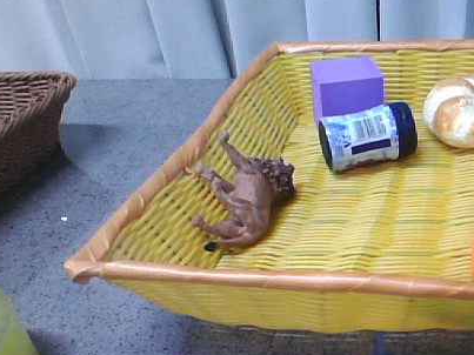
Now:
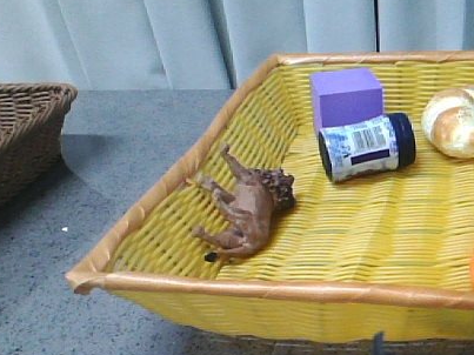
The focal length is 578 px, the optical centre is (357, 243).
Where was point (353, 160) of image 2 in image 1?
[353, 150]
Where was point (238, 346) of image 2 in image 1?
[237, 336]
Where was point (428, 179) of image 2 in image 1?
[429, 169]
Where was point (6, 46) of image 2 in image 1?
[4, 34]
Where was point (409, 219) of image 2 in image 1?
[410, 209]
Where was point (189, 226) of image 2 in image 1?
[189, 215]
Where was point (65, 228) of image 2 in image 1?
[64, 218]
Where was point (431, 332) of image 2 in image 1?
[431, 322]
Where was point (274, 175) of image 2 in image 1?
[274, 165]
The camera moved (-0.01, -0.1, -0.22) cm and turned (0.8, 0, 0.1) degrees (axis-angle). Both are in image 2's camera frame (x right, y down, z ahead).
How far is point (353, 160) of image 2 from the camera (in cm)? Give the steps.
Match in image 1: (353, 150)
Lens distortion: small
Without the rotation = (353, 150) rotated by (-0.8, 0, -0.1) degrees = (353, 158)
Disparity in y = 158 - 160 = -2 px, too small to triangulate
Depth by eye ≈ 48.8 cm
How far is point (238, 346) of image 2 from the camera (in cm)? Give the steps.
Match in image 1: (237, 336)
Lens distortion: small
Without the rotation = (237, 336) rotated by (-0.8, 0, -0.1) degrees = (237, 345)
Disparity in x = 237 - 238 = -1 px, too small to triangulate
Depth by eye ≈ 36.2 cm
